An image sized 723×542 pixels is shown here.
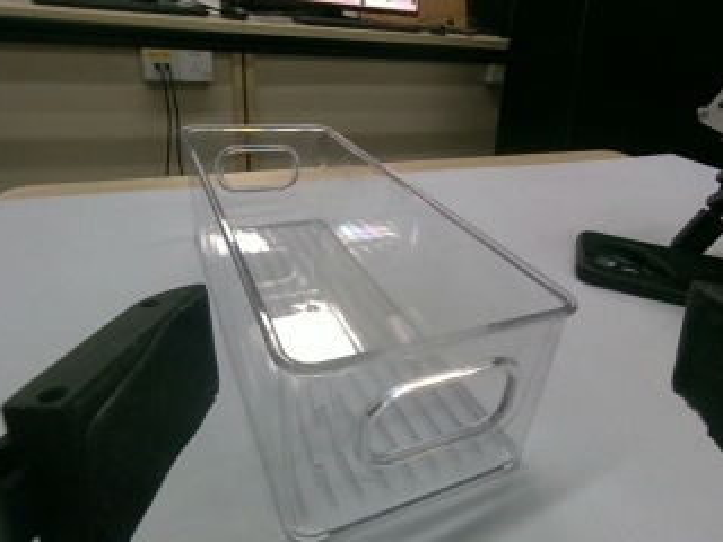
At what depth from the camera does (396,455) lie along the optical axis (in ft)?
0.501

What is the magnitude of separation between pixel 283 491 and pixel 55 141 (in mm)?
1441

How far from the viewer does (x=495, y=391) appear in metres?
0.203

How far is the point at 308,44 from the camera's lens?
3.753 feet

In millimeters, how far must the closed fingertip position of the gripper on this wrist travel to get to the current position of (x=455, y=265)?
105

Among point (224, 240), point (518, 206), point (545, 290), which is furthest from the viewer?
point (518, 206)

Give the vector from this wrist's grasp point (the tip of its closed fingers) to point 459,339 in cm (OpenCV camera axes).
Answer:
(1.0, 1.2, 2.4)

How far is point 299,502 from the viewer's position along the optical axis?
150mm

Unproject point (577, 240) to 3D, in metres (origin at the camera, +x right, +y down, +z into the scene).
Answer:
(0.162, -0.023, 0.357)

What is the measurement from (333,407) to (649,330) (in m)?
0.226

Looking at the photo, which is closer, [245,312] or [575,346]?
[245,312]

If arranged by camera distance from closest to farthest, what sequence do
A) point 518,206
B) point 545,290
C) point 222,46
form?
1. point 545,290
2. point 518,206
3. point 222,46

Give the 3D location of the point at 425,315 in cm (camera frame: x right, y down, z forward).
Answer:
(3.4, 2.3, 25.2)

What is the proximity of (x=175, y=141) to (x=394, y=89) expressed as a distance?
73.5cm

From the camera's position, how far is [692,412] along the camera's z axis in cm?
22.0

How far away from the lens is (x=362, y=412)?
0.452ft

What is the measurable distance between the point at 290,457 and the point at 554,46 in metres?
1.553

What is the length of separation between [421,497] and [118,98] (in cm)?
142.5

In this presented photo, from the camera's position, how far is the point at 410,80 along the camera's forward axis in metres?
1.688

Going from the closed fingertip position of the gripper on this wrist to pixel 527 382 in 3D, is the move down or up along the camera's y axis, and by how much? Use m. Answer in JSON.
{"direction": "down", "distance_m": 0.030}

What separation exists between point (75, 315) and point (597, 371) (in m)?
0.272

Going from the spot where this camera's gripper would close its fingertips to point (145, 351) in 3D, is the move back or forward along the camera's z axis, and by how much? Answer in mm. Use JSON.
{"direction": "back", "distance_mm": 39}

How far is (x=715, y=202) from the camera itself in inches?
13.41

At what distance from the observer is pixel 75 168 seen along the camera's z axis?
1.357m

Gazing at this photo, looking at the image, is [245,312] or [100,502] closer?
[100,502]

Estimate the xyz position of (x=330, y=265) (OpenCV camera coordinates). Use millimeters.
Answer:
(-19, -4, 318)
